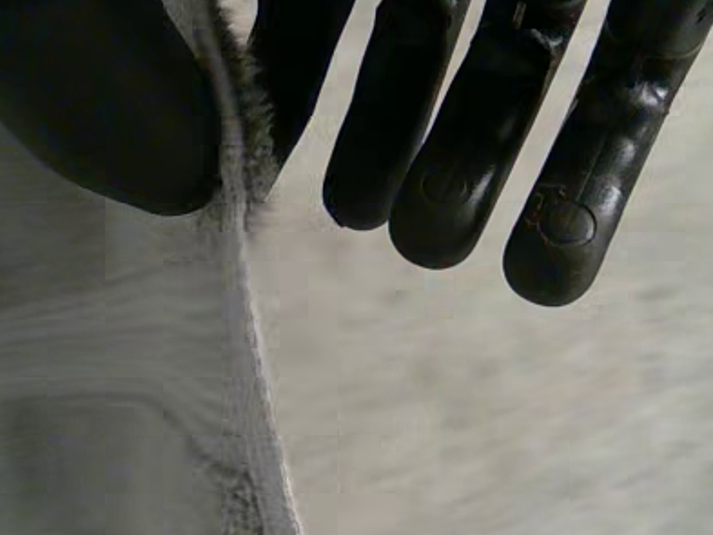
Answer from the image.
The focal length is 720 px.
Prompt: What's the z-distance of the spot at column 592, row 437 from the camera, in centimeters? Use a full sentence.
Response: Relative to the camera, the spot at column 592, row 437 sits at a depth of 66.4 centimeters.

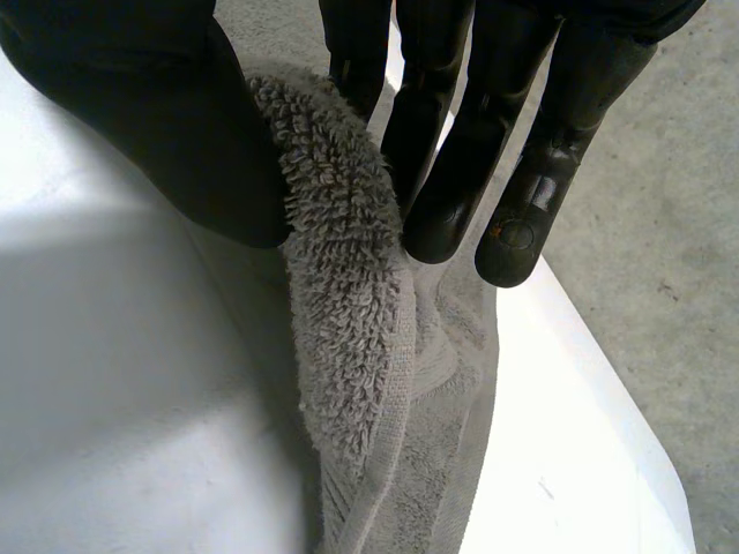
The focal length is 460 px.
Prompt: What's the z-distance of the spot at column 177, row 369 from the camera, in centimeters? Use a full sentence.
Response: Relative to the camera, the spot at column 177, row 369 sits at a depth of 14.8 centimeters.

